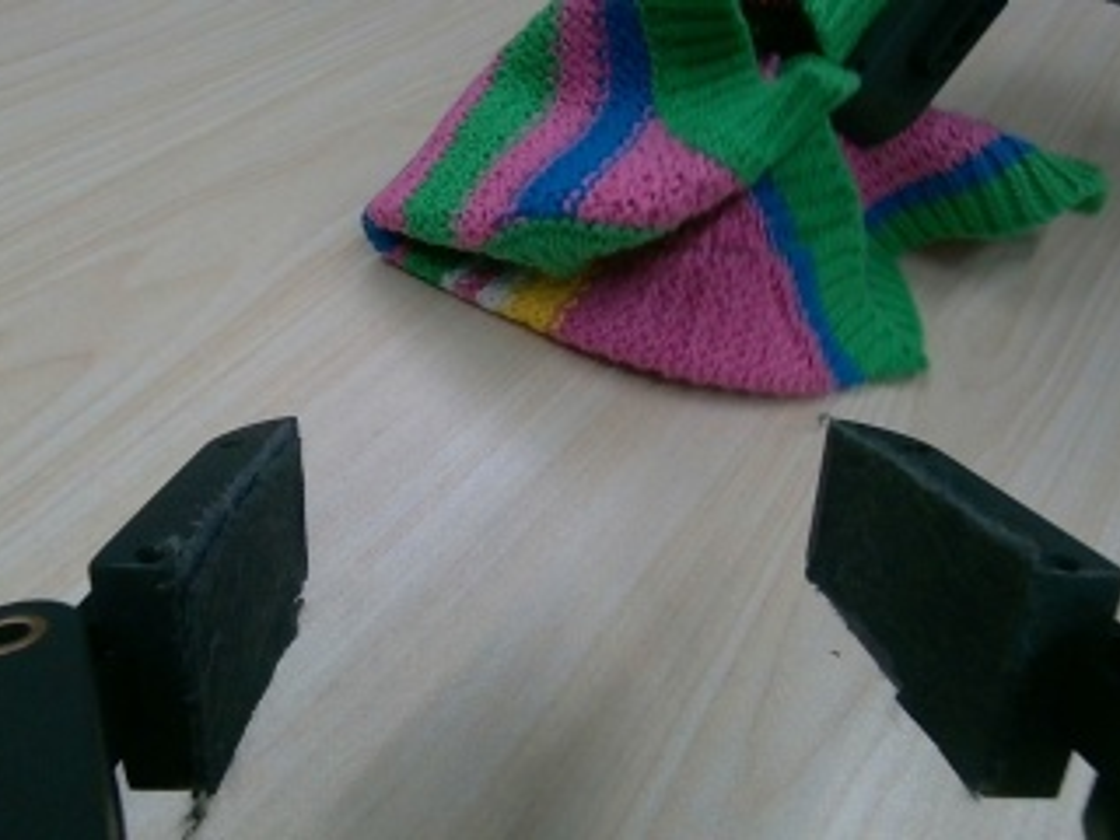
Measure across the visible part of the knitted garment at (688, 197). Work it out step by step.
Actual span ~ 20.0 cm
Endpoints: (376, 197), (1100, 197)
Apparent span = 1100 - 376 = 724 px
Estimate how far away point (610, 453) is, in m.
0.172
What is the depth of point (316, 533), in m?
0.155
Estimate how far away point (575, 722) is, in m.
0.136
